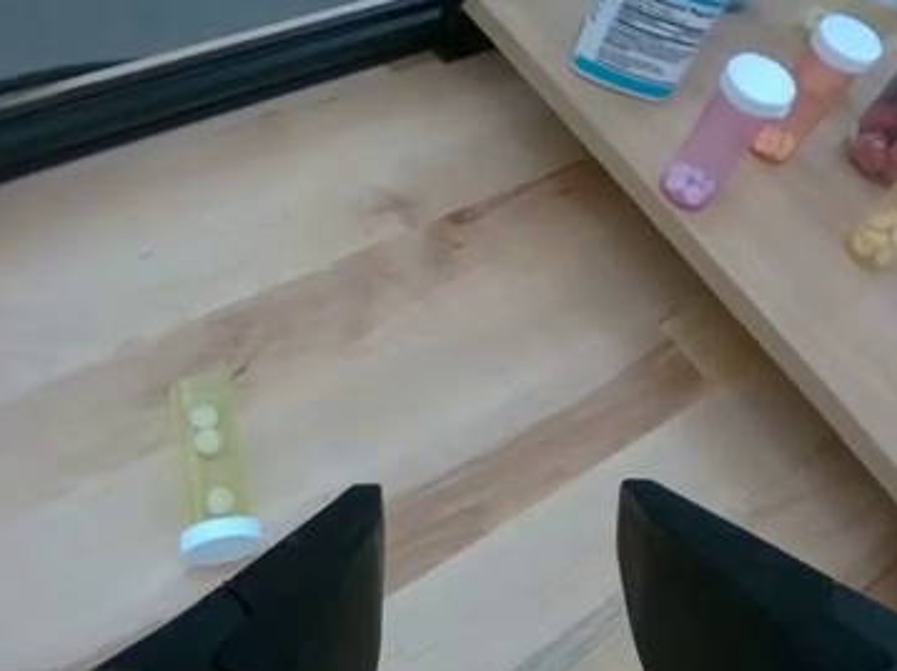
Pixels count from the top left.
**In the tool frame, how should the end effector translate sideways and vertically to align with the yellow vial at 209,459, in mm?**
left: 89 and down: 72

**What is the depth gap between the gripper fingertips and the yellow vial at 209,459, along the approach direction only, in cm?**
16.7

